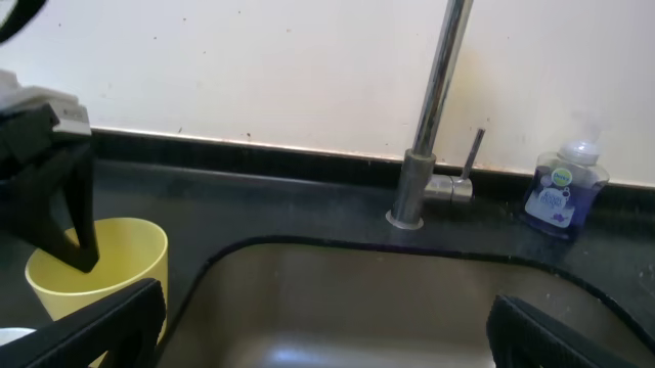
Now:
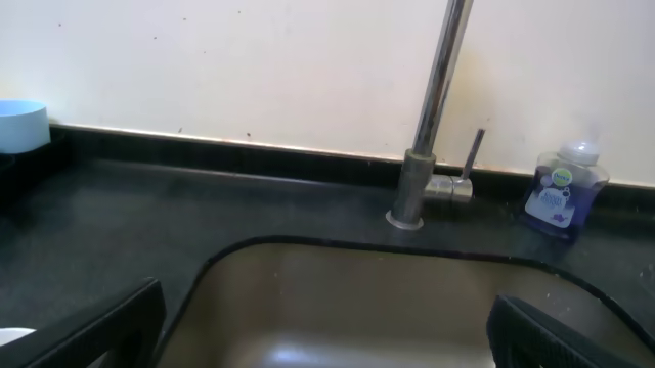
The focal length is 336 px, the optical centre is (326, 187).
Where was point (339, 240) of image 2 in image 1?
[339, 240]
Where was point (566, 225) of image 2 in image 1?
[566, 225]
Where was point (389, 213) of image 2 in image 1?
[389, 213]
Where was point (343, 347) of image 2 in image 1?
[343, 347]
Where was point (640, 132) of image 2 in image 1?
[639, 132]
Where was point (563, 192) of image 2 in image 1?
[563, 192]
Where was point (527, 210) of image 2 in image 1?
[527, 210]
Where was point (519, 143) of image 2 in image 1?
[519, 143]
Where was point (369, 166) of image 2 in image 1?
[369, 166]
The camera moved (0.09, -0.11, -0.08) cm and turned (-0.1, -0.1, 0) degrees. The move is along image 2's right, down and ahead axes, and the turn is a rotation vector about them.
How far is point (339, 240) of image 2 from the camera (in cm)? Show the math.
Match in image 1: (339, 240)
Lens distortion: small
With the camera's turn undone = (339, 240) rotated by (0.1, 0.1, 0) degrees = (340, 239)
Shift in x = 340 − 339 = 1 px, too small to triangulate
Depth ≈ 38.2 cm
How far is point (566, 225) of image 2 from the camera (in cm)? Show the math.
Match in image 1: (566, 225)
Lens distortion: small
With the camera's turn undone = (566, 225) rotated by (0.1, 0.1, 0) degrees = (567, 224)
Shift in x = 567 − 566 = 1 px, too small to triangulate
Depth ≈ 46.3 cm
